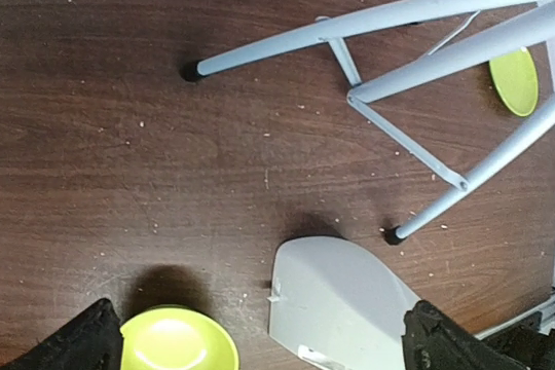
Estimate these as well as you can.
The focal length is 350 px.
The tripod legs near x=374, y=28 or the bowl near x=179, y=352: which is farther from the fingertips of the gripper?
the bowl
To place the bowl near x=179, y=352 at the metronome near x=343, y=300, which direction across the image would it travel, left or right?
right
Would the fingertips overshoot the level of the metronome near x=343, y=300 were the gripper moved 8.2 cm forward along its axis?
no
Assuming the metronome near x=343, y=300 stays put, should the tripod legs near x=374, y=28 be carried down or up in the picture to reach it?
down
